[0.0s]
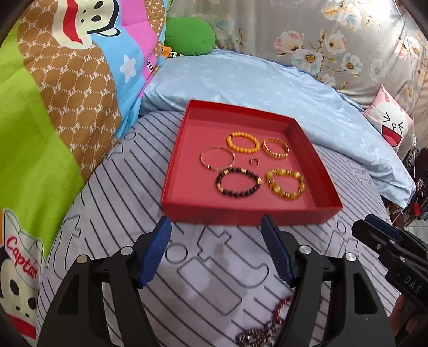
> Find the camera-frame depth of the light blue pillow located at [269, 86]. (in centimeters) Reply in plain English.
That's 51.7cm.
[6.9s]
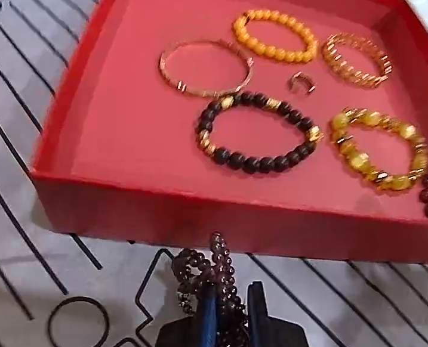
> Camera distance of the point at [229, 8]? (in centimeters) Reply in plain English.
Maybe 26.8cm.
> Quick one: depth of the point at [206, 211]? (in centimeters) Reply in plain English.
12.8cm or so.
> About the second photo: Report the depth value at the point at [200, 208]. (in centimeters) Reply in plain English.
Around 12.4cm.
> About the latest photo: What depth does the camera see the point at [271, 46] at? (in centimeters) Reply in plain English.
It's about 24.5cm away.
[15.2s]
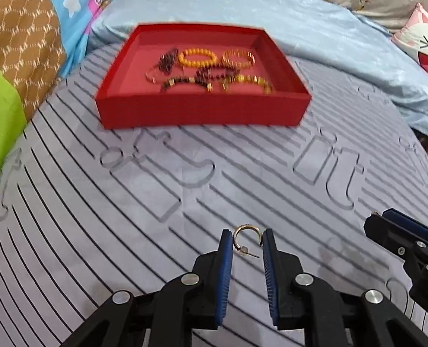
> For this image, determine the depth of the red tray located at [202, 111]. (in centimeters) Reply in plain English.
It's about 24.0cm away.
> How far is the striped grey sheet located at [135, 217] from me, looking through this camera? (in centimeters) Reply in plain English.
It's 19.0cm away.
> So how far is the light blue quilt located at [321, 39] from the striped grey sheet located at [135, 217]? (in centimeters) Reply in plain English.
54.7cm or so.
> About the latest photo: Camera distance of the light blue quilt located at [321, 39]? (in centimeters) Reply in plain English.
Depth: 44.1cm.
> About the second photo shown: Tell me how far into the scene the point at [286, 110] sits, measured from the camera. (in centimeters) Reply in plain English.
Around 21.4cm.
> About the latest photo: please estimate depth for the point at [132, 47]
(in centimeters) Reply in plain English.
The point at [132, 47] sits about 32.6cm away.
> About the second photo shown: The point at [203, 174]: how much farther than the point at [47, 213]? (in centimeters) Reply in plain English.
Close to 4.9cm.
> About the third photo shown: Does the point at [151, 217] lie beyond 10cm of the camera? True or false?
true
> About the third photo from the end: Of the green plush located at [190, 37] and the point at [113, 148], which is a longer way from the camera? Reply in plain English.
That's the green plush located at [190, 37].
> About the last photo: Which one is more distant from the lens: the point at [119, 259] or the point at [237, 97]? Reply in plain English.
The point at [237, 97] sits farther back.
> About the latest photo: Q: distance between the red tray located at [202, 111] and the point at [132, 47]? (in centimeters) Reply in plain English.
Approximately 21.1cm.
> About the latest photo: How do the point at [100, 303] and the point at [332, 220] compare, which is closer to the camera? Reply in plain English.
Should be the point at [100, 303].
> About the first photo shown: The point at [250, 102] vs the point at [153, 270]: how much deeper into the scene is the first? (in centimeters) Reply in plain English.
About 30.3cm further away.
